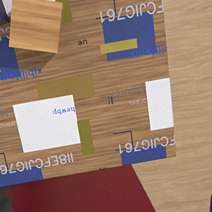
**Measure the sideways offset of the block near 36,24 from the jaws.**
65 millimeters left.

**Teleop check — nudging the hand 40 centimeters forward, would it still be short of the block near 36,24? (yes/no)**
No.

